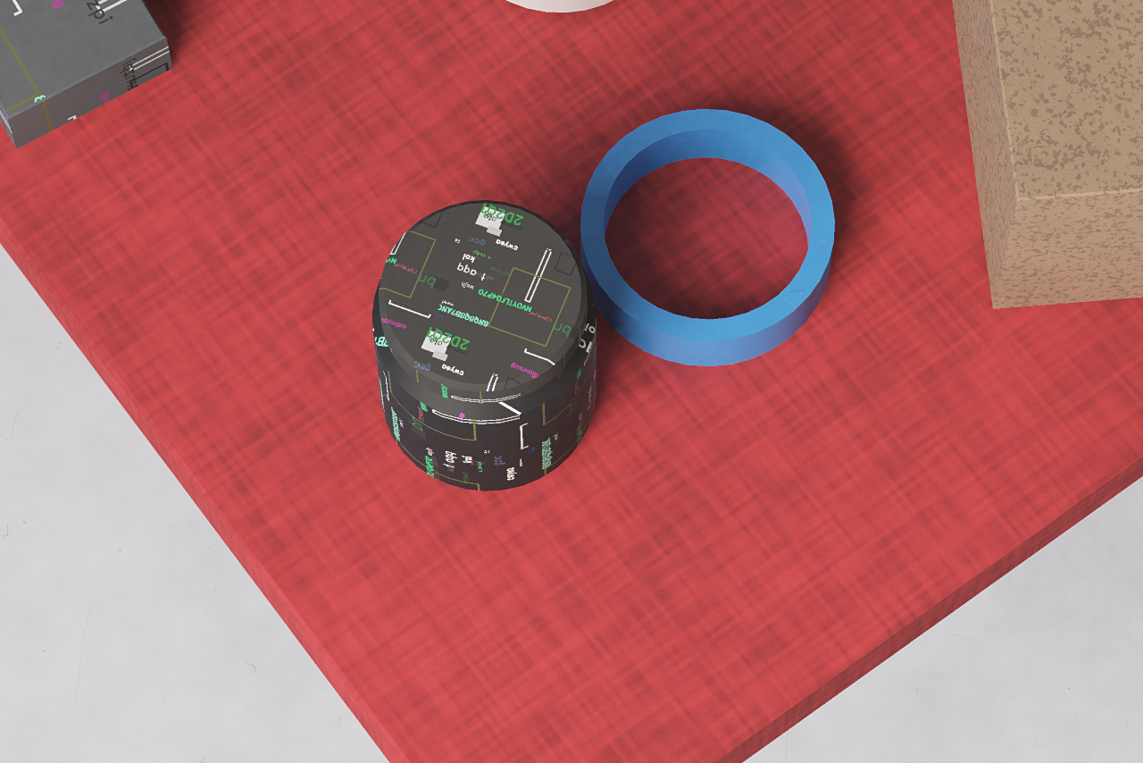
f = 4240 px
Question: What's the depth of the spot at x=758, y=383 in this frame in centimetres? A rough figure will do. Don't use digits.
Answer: One hundred fifty-five centimetres.

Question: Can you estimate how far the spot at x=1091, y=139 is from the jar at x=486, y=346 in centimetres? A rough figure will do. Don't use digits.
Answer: Twenty-two centimetres.

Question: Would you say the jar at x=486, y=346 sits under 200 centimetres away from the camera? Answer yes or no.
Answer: Yes.

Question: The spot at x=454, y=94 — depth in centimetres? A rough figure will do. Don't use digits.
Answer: One hundred fifty-nine centimetres.

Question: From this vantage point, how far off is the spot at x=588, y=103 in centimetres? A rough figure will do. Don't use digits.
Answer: One hundred fifty-nine centimetres.

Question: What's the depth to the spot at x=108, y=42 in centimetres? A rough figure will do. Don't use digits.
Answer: One hundred fifty-seven centimetres.

